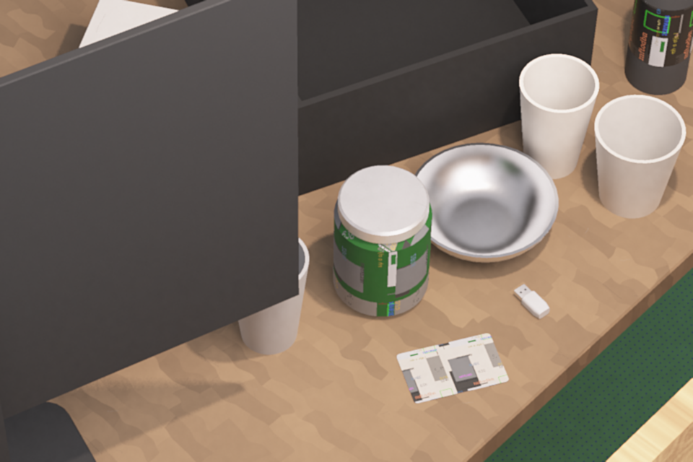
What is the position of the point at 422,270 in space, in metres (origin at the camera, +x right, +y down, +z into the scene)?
(0.066, 0.034, 2.129)

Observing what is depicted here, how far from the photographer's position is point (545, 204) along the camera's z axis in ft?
7.261

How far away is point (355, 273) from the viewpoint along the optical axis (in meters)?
2.114

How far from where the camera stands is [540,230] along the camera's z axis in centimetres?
219.6

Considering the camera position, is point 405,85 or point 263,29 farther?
point 405,85

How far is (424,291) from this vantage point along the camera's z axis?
7.086ft

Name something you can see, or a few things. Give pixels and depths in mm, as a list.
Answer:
- cup [636, 153]: 2247 mm
- plug [532, 302]: 2156 mm

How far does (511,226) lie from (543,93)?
0.128 meters

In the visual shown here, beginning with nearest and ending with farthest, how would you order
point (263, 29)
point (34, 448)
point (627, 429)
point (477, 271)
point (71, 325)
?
point (263, 29) → point (71, 325) → point (34, 448) → point (477, 271) → point (627, 429)

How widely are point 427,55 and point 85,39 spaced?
331 millimetres

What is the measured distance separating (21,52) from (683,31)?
63.1cm

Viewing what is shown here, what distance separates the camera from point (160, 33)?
1.693 metres

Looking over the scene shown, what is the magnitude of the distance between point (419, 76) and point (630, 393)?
0.913m

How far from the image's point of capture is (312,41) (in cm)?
236.3

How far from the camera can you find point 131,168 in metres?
1.781

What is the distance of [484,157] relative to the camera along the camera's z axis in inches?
88.33

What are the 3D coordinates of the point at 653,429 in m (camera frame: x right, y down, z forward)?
(0.187, 0.121, 1.490)

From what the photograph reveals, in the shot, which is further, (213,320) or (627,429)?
(627,429)
